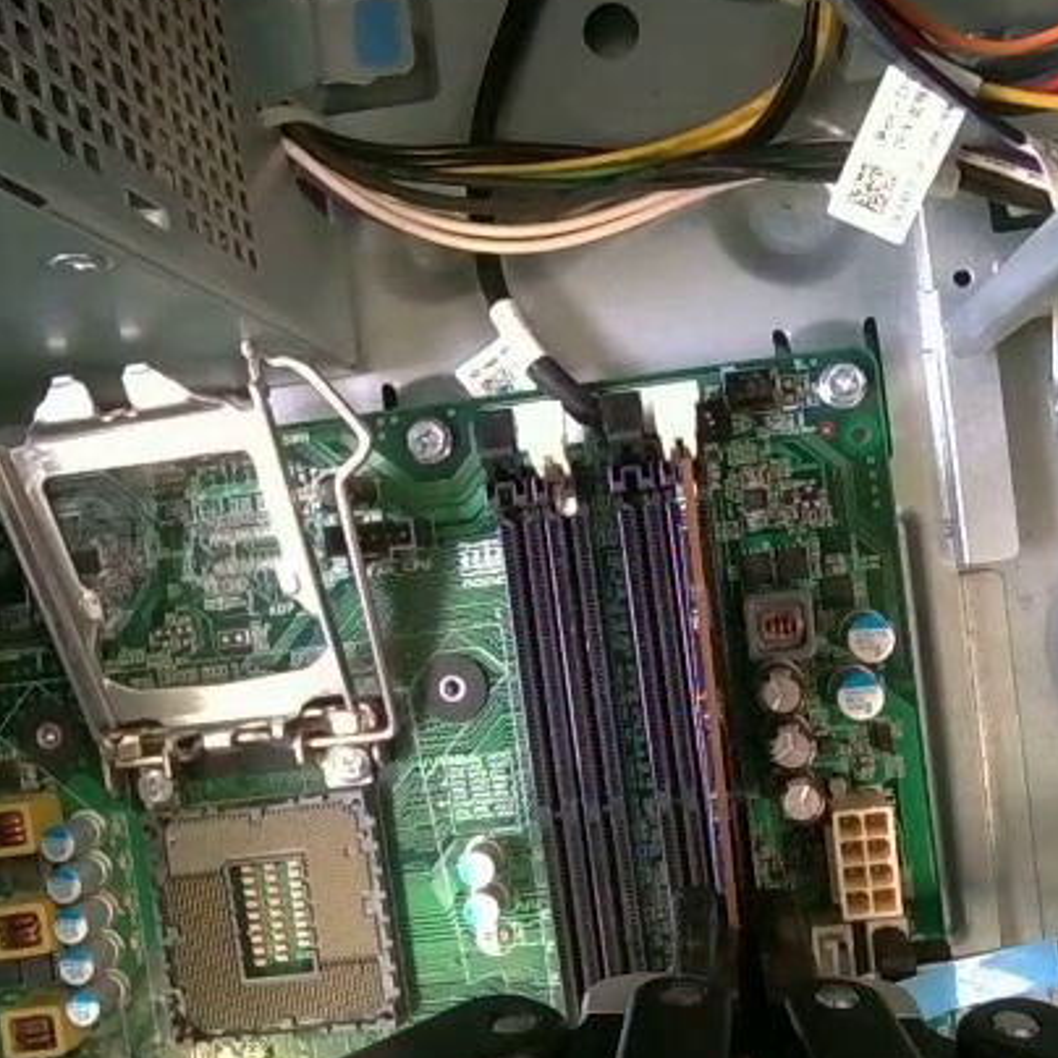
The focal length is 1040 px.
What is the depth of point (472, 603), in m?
0.18
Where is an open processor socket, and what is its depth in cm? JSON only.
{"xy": [257, 910], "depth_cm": 18.6}
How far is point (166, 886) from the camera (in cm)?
18.5
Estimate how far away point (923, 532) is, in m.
0.19
